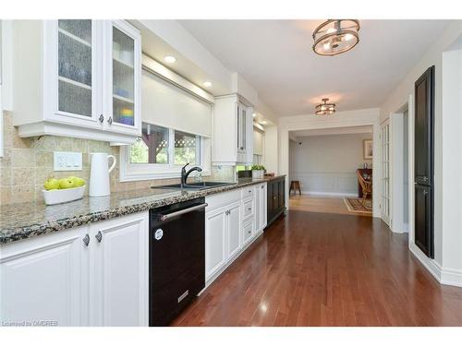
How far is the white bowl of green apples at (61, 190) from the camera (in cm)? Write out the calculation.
Endpoints: (42, 192), (85, 188)
True span ~ 24.6 cm
Apparent span = sqrt((85 - 42)**2 + (192 - 188)**2) = 43 px
Focal length ~ 230 px
Distance from the camera = focal length * true span / apparent span = 230 * 24.6 / 43 = 131.6 cm
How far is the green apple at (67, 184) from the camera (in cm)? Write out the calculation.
Endpoints: (59, 183), (73, 183)
True span ~ 8.2 cm
Apparent span = 73 - 59 = 14 px
Distance from the camera = focal length * true span / apparent span = 230 * 8.2 / 14 = 134.7 cm
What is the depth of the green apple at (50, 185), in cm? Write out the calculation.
Endpoints: (43, 185), (59, 184)
True span ~ 8.7 cm
Apparent span = sqrt((59 - 43)**2 + (185 - 184)**2) = 16 px
Distance from the camera = focal length * true span / apparent span = 230 * 8.7 / 16 = 125.1 cm
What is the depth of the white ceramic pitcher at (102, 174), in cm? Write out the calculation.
Endpoints: (104, 152), (100, 196)
True span ~ 30.6 cm
Apparent span = sqrt((104 - 100)**2 + (196 - 152)**2) = 44 px
Distance from the camera = focal length * true span / apparent span = 230 * 30.6 / 44 = 160.0 cm
